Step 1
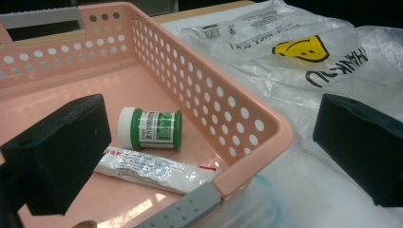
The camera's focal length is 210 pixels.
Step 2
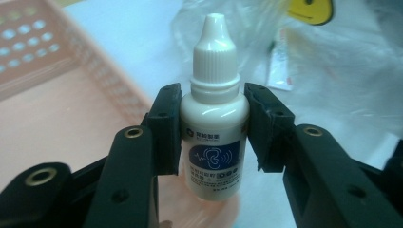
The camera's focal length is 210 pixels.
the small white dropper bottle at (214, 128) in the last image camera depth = 4 in
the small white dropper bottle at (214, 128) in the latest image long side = 4 in
